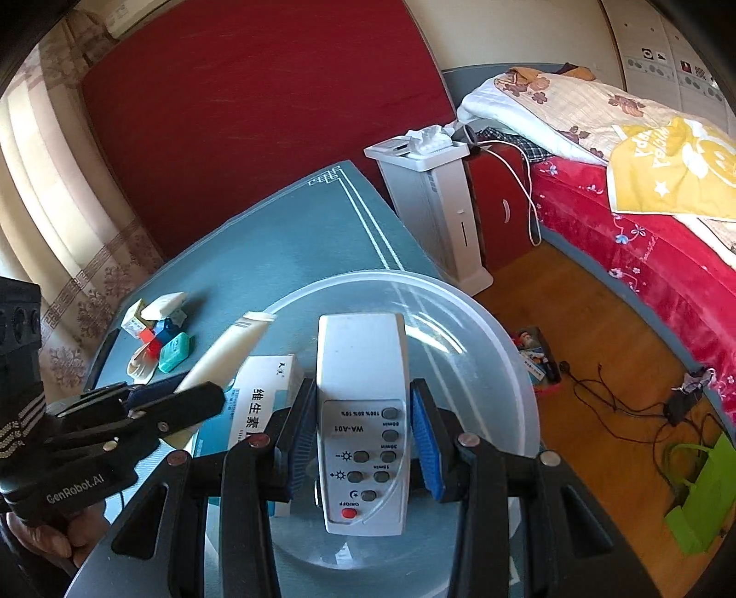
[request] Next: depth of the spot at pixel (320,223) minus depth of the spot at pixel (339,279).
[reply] Just about 16.5 cm.
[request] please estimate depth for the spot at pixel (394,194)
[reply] Looks like 112.2 cm.
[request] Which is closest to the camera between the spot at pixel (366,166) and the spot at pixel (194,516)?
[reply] The spot at pixel (194,516) is nearer.
